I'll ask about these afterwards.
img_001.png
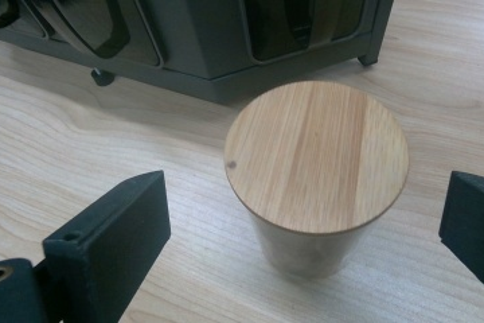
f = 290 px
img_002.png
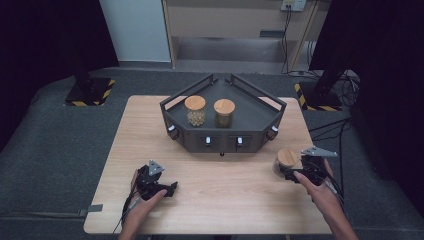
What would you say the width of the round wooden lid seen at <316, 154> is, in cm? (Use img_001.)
5.9
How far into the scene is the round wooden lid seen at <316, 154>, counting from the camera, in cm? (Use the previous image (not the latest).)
9.6
